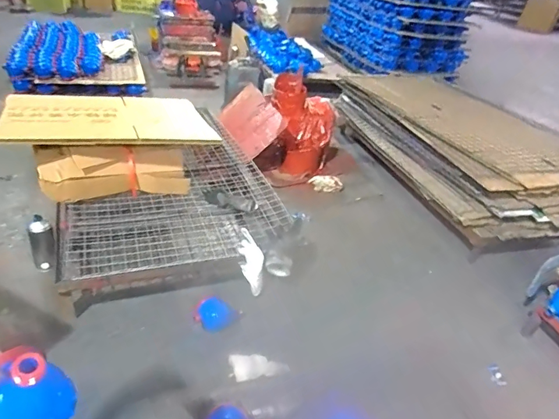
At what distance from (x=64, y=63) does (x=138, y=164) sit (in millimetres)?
1469

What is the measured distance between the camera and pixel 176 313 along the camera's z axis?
1270 mm

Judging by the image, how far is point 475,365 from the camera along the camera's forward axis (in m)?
1.213

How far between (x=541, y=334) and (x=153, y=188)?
4.247 ft

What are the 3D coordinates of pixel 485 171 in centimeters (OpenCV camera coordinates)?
(70.1, -12.8, 148.9)

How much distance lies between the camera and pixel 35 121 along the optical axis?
4.614 feet

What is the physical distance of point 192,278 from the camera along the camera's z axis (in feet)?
4.333

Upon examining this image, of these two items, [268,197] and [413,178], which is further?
[413,178]

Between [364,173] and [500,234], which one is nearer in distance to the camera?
[500,234]

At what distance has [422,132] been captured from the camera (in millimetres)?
1812

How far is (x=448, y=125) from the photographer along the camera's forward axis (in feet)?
6.443

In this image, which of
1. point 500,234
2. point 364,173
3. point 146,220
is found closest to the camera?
point 146,220

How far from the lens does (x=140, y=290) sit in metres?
1.280

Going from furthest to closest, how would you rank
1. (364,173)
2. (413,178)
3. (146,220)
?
1. (364,173)
2. (413,178)
3. (146,220)

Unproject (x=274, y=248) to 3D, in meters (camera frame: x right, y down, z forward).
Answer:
(-0.015, 0.119, 1.324)

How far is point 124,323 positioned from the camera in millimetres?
1197

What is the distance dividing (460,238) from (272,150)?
34.50 inches

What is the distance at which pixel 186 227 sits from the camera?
4.570 feet

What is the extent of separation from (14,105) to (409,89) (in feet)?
5.356

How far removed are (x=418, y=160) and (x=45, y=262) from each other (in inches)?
54.55

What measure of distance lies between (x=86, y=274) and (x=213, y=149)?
838 mm

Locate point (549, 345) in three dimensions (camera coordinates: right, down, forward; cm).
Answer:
(77.4, 38.9, 125.5)

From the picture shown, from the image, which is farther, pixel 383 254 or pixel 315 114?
pixel 315 114
